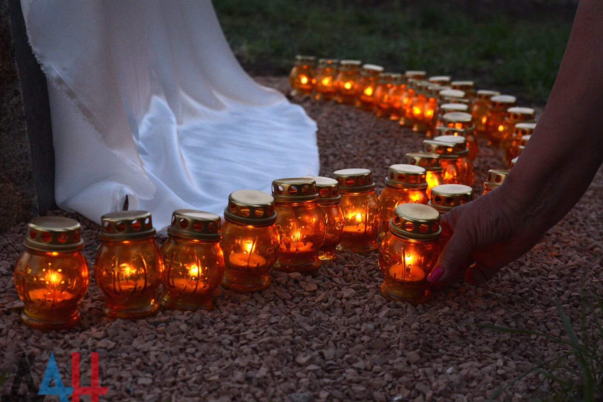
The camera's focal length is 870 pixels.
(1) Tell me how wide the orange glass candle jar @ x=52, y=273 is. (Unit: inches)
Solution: 3.0 inches
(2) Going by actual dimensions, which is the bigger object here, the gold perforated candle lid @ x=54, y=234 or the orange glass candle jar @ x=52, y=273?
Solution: the orange glass candle jar
